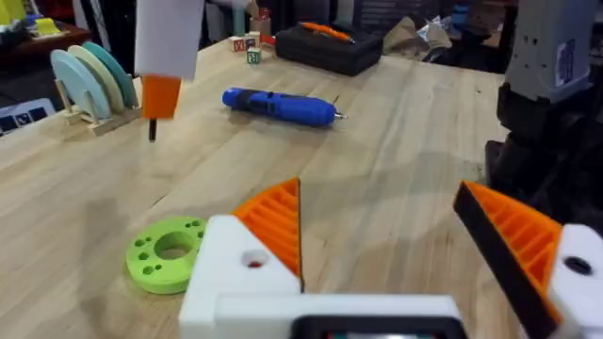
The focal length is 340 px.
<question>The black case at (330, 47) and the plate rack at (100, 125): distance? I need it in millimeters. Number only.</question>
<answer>510</answer>
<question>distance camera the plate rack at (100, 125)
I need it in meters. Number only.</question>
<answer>0.542</answer>
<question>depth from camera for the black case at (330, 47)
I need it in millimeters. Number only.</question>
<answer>796</answer>
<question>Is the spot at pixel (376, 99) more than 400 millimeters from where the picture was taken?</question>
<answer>yep</answer>
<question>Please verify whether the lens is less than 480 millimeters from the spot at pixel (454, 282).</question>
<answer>yep</answer>
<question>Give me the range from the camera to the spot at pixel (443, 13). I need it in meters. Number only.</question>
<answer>1.910</answer>
